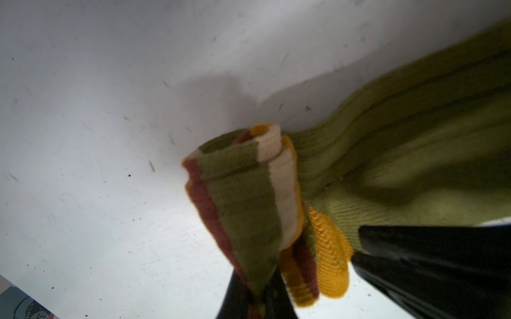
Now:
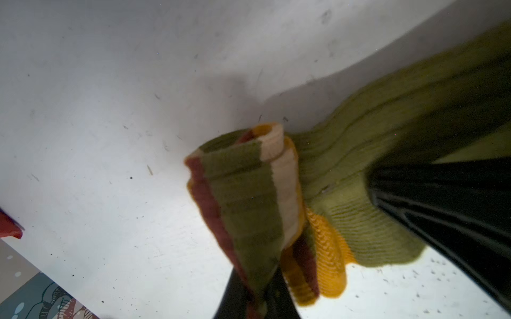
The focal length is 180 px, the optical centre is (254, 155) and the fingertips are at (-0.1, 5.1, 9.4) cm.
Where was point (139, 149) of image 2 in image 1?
[140, 143]
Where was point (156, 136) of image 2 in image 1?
[160, 129]
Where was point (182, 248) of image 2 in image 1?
[183, 252]
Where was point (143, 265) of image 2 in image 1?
[137, 273]
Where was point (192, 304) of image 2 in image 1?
[190, 313]
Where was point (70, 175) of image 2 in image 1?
[57, 174]
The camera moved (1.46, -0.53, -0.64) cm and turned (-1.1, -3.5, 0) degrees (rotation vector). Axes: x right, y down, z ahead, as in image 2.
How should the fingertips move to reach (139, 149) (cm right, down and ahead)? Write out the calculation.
Match in image 1: (140, 143)
Lens distortion: small
With the camera's turn undone = (140, 143) rotated by (1.1, 3.5, 0) degrees = (155, 140)
Shift in x = 155 - 139 = 16 px
Pixels from centre = 155 - 254 = -99 px
Depth = (focal length * move right - pixels from centre * move ahead) / shift = (180 * 1.46 - (-99) * (-0.64)) / 16 = (262.8 - 63.36) / 16 = 199.44 / 16 = 12.5 cm
Right of the camera = (x - centre x) * depth / focal length = (139 - 254) * 12.5 / 180 = -8.0 cm
Down from the camera = (y - centre y) * depth / focal length = (149 - 155) * 12.5 / 180 = -0.4 cm
Offset = (right, down, depth) - fingertips = (-8.0, -0.4, 12.5) - (-0.1, 5.1, 9.4) = (-7.9, -5.5, 3.1) cm
Is that point where the fingertips would close? no
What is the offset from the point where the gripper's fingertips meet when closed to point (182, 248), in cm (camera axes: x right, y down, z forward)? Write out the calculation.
Match in image 1: (183, 252)
Lens distortion: small
With the camera's turn undone = (183, 252) rotated by (1.1, 3.5, 0) degrees = (196, 246)
Shift in x = 196 - 182 = 14 px
Pixels from centre = 196 - 254 = -58 px
Depth = (focal length * move right - pixels from centre * move ahead) / shift = (180 * 1.46 - (-58) * (-0.64)) / 14 = (262.8 - 37.12) / 14 = 225.68 / 14 = 16.1 cm
Right of the camera ≈ -6.4 cm
Down from the camera ≈ 7.9 cm
Offset = (right, down, depth) - fingertips = (-6.4, 7.9, 16.1) - (-0.1, 5.1, 9.4) = (-6.3, 2.8, 6.7) cm
Is that point where the fingertips would close? no
